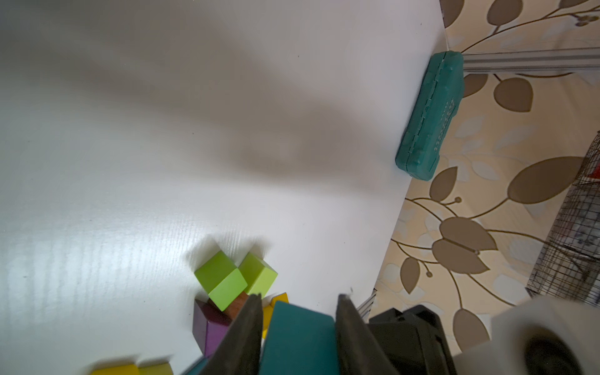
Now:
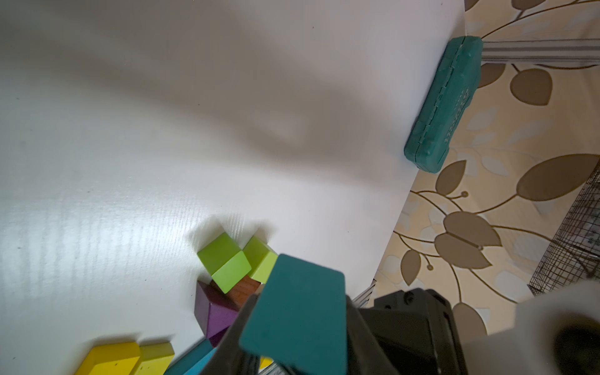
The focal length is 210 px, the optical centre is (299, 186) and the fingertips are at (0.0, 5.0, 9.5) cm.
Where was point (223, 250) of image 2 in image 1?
[219, 269]
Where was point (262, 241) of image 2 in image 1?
[257, 257]
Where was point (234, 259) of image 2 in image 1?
[230, 276]
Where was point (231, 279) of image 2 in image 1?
[228, 297]
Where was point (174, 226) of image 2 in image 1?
[171, 247]
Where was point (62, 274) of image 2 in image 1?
[65, 300]
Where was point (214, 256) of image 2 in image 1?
[210, 274]
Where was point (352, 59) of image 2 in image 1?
[338, 79]
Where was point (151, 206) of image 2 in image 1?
[149, 230]
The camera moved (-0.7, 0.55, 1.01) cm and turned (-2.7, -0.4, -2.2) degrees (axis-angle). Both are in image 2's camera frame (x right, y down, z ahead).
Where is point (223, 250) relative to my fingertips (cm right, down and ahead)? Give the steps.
In image 1: (219, 269)
Lens distortion: small
Without the rotation = (219, 269) rotated by (2.7, 0.4, 2.2) degrees = (219, 255)
Disparity in y = 255 − 250 = 5 px, too small to triangulate
Depth ≈ 18.2 cm
Right of the camera ≈ -6.6 cm
Down from the camera ≈ 5.2 cm
Offset = (right, down, depth) − fingertips = (-6.6, 5.2, 18.2) − (0.0, 5.0, 9.5) = (-6.6, 0.2, 8.7) cm
If I closed now, would that point be between the fingertips? no
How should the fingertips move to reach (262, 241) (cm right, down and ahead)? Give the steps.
In image 1: (257, 257)
Lens distortion: small
Without the rotation = (257, 257) rotated by (2.7, 0.4, 2.2) degrees = (257, 244)
Disparity in x = 257 − 262 = -5 px, too small to triangulate
Depth ≈ 22.5 cm
Right of the camera ≈ -4.0 cm
Down from the camera ≈ 5.5 cm
Offset = (right, down, depth) − fingertips = (-4.0, 5.5, 22.5) − (0.0, 5.0, 9.5) = (-4.0, 0.5, 13.0) cm
If I closed now, would that point be between the fingertips? no
